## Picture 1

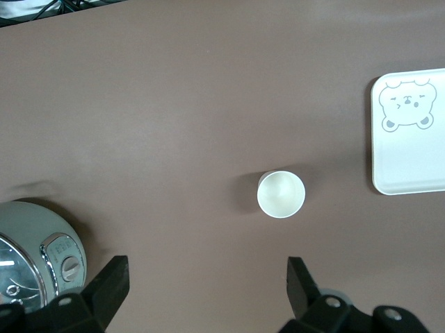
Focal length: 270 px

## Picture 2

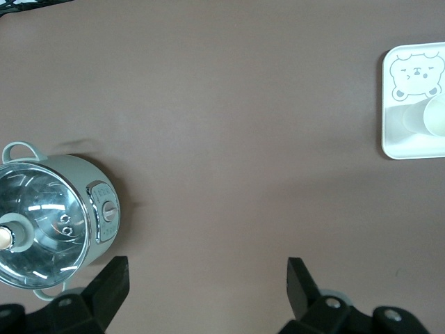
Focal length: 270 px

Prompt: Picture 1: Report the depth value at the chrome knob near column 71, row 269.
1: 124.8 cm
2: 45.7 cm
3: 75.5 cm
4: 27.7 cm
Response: 2

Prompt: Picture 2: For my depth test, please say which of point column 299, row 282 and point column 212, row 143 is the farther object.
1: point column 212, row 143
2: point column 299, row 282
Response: 1

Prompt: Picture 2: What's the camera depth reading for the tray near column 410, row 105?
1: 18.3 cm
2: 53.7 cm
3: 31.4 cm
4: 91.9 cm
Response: 2

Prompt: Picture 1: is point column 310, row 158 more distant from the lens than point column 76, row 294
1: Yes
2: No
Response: 1

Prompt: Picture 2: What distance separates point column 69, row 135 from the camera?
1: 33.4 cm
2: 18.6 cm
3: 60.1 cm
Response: 3

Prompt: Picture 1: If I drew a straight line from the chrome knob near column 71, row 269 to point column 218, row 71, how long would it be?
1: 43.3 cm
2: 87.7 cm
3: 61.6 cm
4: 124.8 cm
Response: 1

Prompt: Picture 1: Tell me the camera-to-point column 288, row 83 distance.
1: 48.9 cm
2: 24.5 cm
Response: 1

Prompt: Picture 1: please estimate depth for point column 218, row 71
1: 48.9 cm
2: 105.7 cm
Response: 1

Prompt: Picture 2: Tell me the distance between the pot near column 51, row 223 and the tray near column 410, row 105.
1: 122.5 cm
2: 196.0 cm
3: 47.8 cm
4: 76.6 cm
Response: 4

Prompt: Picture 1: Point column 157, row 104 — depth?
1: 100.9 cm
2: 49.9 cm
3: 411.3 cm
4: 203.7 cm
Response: 2

